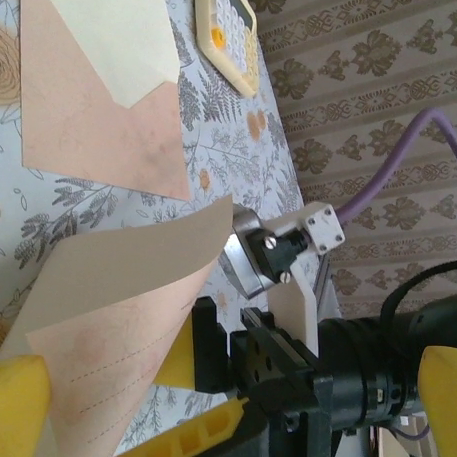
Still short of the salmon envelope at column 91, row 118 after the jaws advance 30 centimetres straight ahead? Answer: No.
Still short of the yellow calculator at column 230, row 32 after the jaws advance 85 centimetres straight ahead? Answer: No.
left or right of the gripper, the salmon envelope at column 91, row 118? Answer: Left.
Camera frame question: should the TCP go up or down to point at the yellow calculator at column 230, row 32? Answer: Up.
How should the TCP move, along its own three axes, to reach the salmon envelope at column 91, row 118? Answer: 8.9 centimetres to the left, 2.5 centimetres up, 19.2 centimetres forward.
